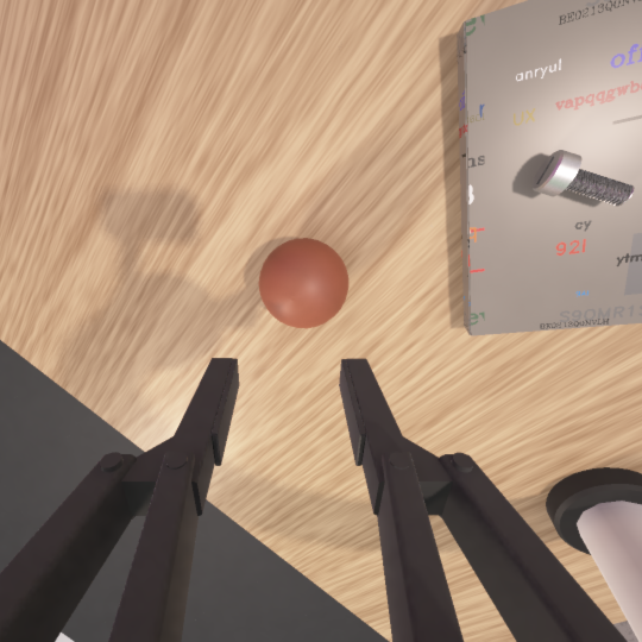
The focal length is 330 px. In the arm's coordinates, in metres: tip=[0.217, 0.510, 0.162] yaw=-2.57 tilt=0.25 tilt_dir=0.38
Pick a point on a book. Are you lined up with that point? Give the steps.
Book: at (624, 127)
Going straight down, the gripper lands at: (329, 288)
Error right in the image ≈ 0.155 m
Error up in the image ≈ 0.094 m
Image right, in the arm's axes = (cos(yaw), sin(yaw)) = (cos(-2.57), sin(-2.57)) = (-0.841, -0.541)
Image up, in the arm's axes = (-sin(yaw), cos(yaw)) = (0.541, -0.841)
Move = error right × image right + error up × image up = 0.155 × (-0.841, -0.541) + 0.094 × (0.541, -0.841) = (-0.080, -0.163) m
Goal = tip + move = (0.217, 0.510) + (-0.080, -0.163) = (0.137, 0.347) m
Distance to move = √((-0.080)² + (-0.163)²) = 0.182 m
Lined up (within 0.02 m)? 0.182 ≥ 0.02, so no
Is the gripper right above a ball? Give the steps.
Ball: at (303, 283)
Going straight down, the gripper lands at: (329, 288)
Error right in the image ≈ -0.015 m
Error up in the image ≈ 0.004 m
Image right, in the arm's axes = (cos(yaw), sin(yaw)) = (cos(-2.57), sin(-2.57)) = (-0.841, -0.541)
Image up, in the arm's axes = (-sin(yaw), cos(yaw)) = (0.541, -0.841)
Move = error right × image right + error up × image up = -0.015 × (-0.841, -0.541) + 0.004 × (0.541, -0.841) = (0.015, 0.005) m
Goal = tip + move = (0.217, 0.510) + (0.015, 0.005) = (0.232, 0.515) m
Distance to move = √(0.015² + 0.005²) = 0.016 m
Lined up (within 0.02 m)? 0.016 < 0.02, so yes
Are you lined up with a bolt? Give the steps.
Bolt: at (578, 181)
Going straight down, the gripper lands at: (329, 288)
Error right in the image ≈ 0.134 m
Error up in the image ≈ 0.067 m
Image right, in the arm's axes = (cos(yaw), sin(yaw)) = (cos(-2.57), sin(-2.57)) = (-0.841, -0.541)
Image up, in the arm's axes = (-sin(yaw), cos(yaw)) = (0.541, -0.841)
Move = error right × image right + error up × image up = 0.134 × (-0.841, -0.541) + 0.067 × (0.541, -0.841) = (-0.076, -0.129) m
Goal = tip + move = (0.217, 0.510) + (-0.076, -0.129) = (0.141, 0.381) m
Distance to move = √((-0.076)² + (-0.129)²) = 0.150 m
Lined up (within 0.02 m)? 0.150 ≥ 0.02, so no
